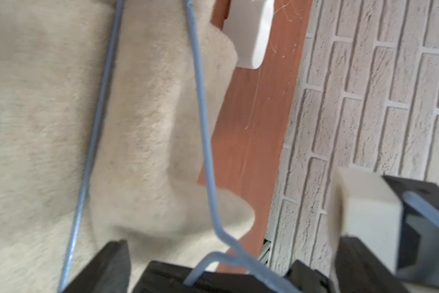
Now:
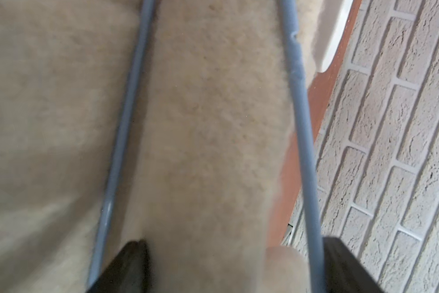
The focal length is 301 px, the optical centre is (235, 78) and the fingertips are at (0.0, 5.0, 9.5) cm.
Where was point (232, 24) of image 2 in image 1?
[160, 5]
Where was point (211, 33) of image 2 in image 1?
[149, 10]
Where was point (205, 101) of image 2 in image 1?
[143, 40]
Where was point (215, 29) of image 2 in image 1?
[151, 8]
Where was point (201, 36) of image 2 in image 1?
[144, 11]
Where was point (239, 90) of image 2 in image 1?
[161, 34]
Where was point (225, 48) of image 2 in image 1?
[155, 15]
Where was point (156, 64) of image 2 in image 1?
[122, 32]
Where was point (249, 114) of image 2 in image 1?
[166, 44]
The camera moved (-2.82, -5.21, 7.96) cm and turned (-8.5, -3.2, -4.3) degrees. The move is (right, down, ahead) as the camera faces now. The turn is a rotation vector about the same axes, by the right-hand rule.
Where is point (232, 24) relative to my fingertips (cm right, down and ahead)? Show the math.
Same point in image 1: (160, 5)
Lens distortion: small
With the camera's turn undone = (160, 5) rotated by (8.5, 3.2, 4.3) degrees = (182, -48)
Disparity in y = -48 − 24 = -72 px
Pixels from centre = -48 − 78 = -126 px
Depth = (focal length × move down − pixels from centre × move ahead) / disparity = (301 × (-5.21) − (-126) × 7.96) / (-72) = (-1568.21 − (-1002.96)) / (-72) = -565.25 / (-72) = 7.9 cm
Right of the camera = (x − centre x) × depth / focal length = (232 − 235) × 7.9 / 301 = -0.1 cm
Down from the camera = (y − centre y) × depth / focal length = (24 − 78) × 7.9 / 301 = -1.4 cm
Offset = (right, down, depth) − fingertips = (-0.1, -1.4, 7.9) − (0.0, 5.0, 9.5) = (-0.1, -6.4, -1.6) cm
Would the fingertips close on that exact spot? no
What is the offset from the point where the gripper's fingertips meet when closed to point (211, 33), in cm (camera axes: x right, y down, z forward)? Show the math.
Same point in image 1: (149, 10)
Lens distortion: small
With the camera's turn undone = (149, 10) rotated by (8.5, 3.2, 4.3) degrees = (171, -44)
Disparity in y = -44 − 33 = -77 px
Pixels from centre = -44 − 78 = -122 px
Depth = (focal length × move down − pixels from centre × move ahead) / disparity = (301 × (-5.21) − (-122) × 7.96) / (-77) = (-1568.21 − (-971.12)) / (-77) = -597.09 / (-77) = 7.8 cm
Right of the camera = (x − centre x) × depth / focal length = (211 − 235) × 7.8 / 301 = -0.6 cm
Down from the camera = (y − centre y) × depth / focal length = (33 − 78) × 7.8 / 301 = -1.2 cm
Offset = (right, down, depth) − fingertips = (-0.6, -1.2, 7.8) − (0.0, 5.0, 9.5) = (-0.6, -6.2, -1.7) cm
Would the fingertips close on that exact spot? no
